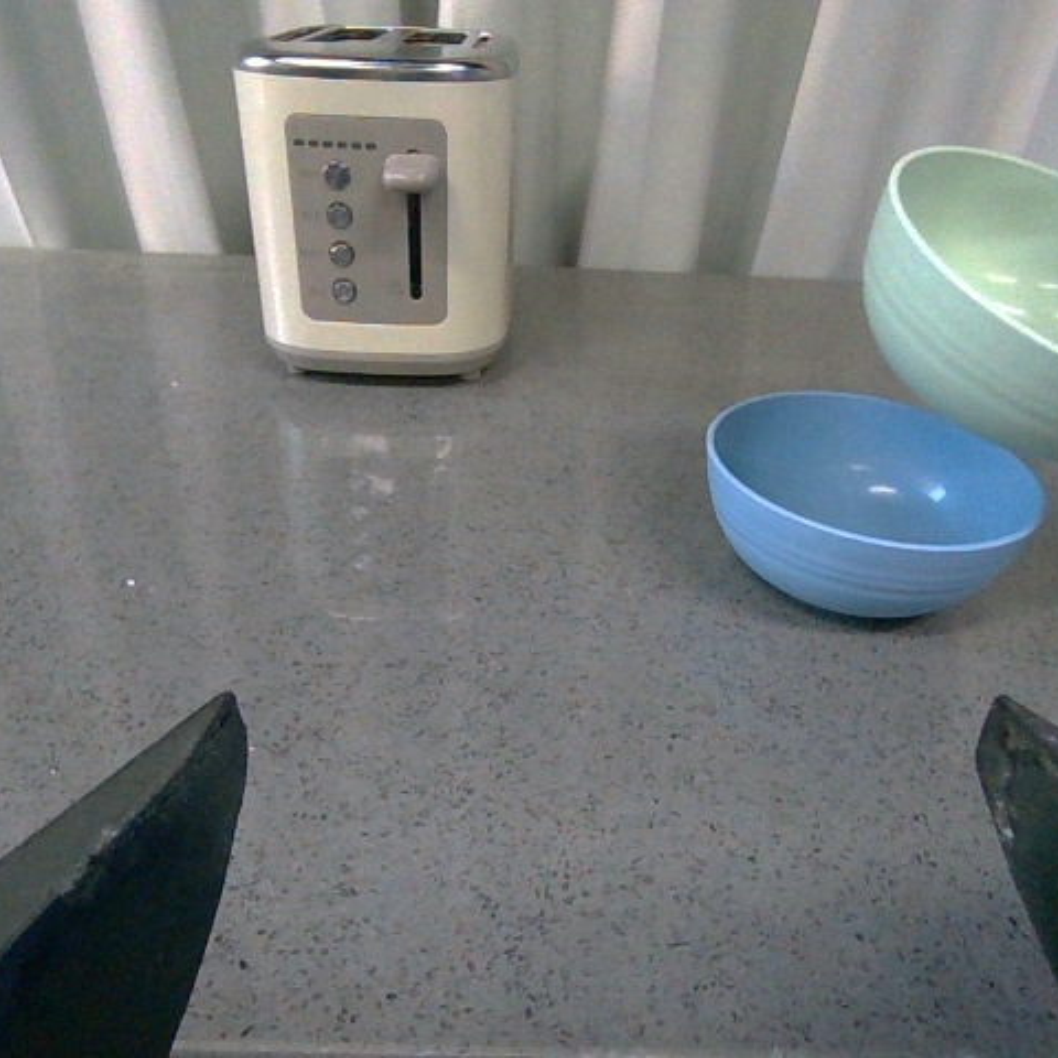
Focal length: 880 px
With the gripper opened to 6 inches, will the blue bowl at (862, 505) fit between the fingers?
Yes.
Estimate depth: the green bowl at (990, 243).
35.9 centimeters.
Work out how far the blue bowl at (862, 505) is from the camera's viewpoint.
41.0 centimeters.
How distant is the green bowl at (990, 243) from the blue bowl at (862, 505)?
12.2 centimeters.
